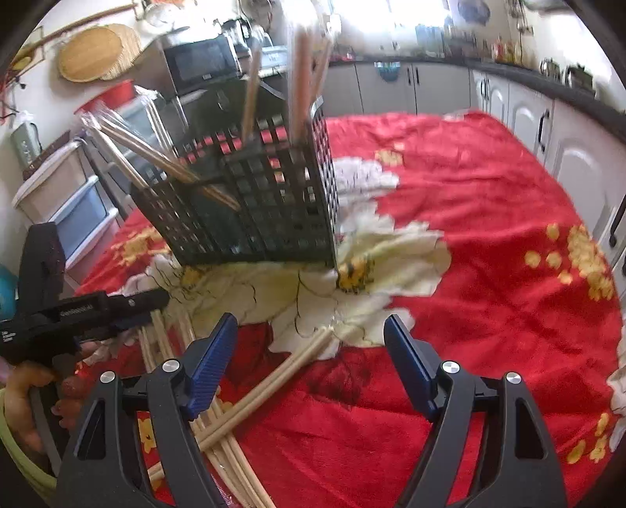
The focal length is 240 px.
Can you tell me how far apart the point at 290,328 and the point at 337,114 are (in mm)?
1933

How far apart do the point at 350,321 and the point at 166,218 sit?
183mm

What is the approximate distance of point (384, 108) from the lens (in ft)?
4.871

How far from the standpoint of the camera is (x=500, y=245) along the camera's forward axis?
154 millimetres

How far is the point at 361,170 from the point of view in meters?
0.290

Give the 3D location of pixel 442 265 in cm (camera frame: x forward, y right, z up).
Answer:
(16.5, 10.1, -0.7)

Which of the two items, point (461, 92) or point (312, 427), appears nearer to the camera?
point (312, 427)

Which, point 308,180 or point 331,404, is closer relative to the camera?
point 331,404

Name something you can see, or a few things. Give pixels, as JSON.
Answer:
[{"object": "microwave", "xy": [203, 62]}, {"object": "dark green mesh utensil caddy", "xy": [258, 210]}]

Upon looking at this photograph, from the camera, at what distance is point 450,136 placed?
0.322m

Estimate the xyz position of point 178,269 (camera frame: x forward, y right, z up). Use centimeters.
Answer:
(23.1, -14.2, -1.3)

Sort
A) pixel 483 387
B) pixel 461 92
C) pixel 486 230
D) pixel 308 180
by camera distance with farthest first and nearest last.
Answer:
pixel 461 92 → pixel 486 230 → pixel 308 180 → pixel 483 387

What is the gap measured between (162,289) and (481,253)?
27.5cm

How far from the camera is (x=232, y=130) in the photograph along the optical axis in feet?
0.633

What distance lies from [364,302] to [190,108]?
235mm

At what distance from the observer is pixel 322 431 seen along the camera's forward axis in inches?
4.33

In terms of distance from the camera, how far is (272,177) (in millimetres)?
148

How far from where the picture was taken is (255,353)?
0.511 feet
